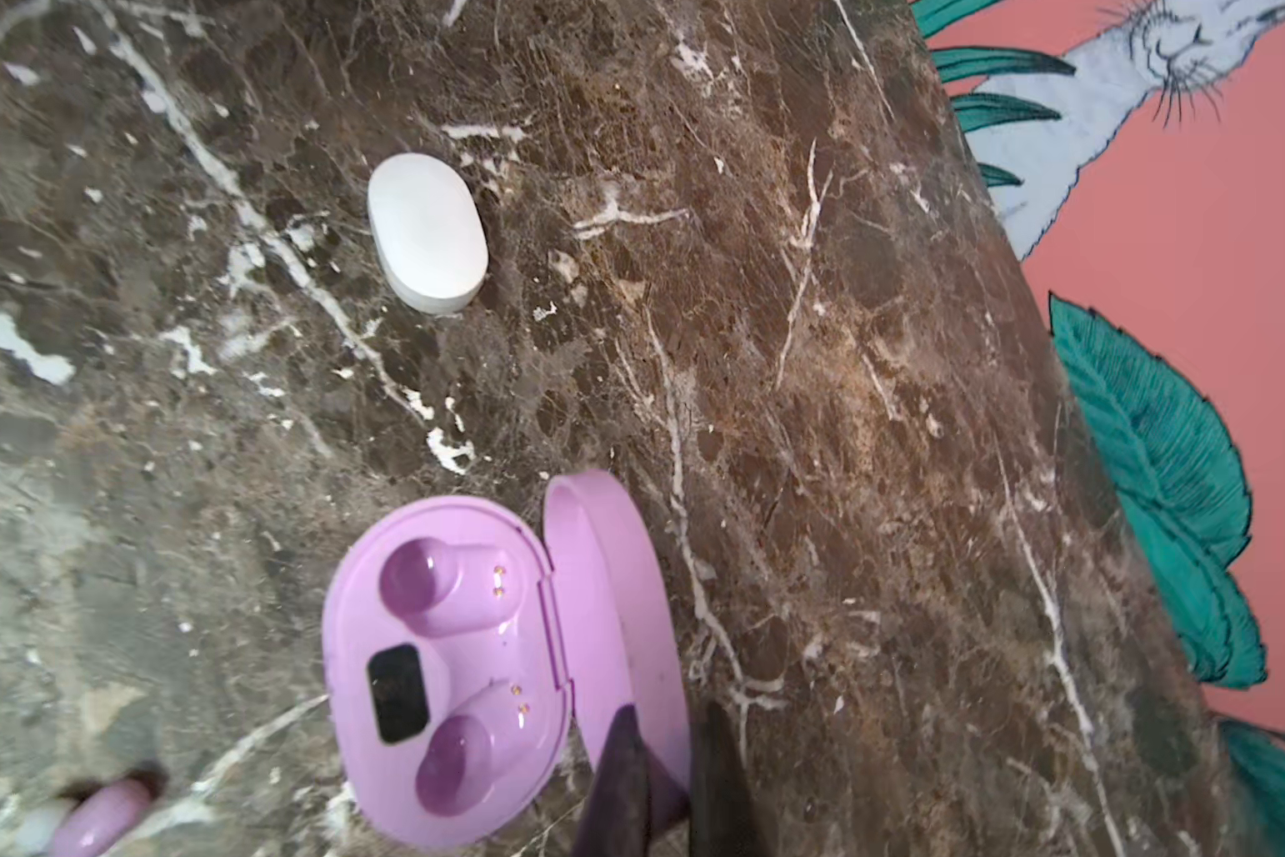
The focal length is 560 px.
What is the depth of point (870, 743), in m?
0.301
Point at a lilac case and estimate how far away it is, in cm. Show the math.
Location: (487, 629)
Endpoints: (472, 497), (525, 806)
Apparent size = sqrt((525 - 472)^2 + (806 - 497)^2) = 314 px
Real size: about 5.6 cm
Depth = focal length * real size / apparent size = 560 * 5.6 / 314 = 10.0 cm
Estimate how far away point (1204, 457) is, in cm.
43.3
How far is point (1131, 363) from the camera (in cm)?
45.2
